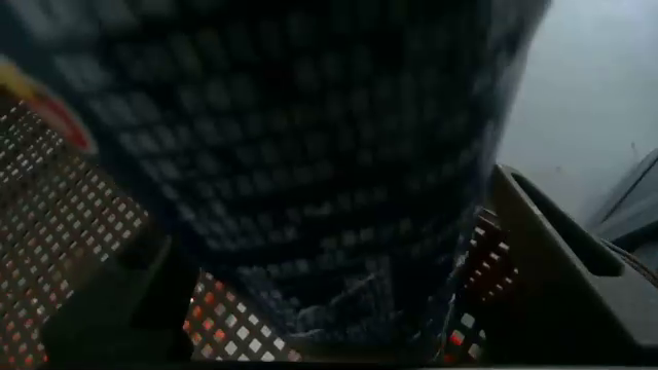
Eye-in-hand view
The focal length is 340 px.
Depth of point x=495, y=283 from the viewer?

17.1 centimetres

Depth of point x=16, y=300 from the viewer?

24.7 centimetres

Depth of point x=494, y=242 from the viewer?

15.9 centimetres

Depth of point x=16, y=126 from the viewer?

32.7 centimetres

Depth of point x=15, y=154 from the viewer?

31.0 centimetres

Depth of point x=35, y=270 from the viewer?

25.5 centimetres

